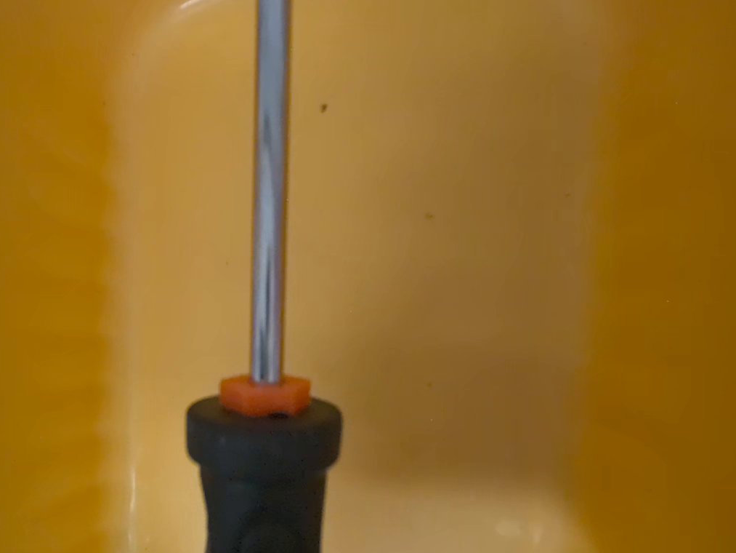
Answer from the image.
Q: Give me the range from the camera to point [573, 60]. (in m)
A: 0.146
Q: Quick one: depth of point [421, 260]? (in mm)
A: 148
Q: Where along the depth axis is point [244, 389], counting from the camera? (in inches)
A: 3.0
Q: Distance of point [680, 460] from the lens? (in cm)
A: 10.6
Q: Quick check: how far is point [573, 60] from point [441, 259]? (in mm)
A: 56
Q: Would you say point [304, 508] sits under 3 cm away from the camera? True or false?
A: false
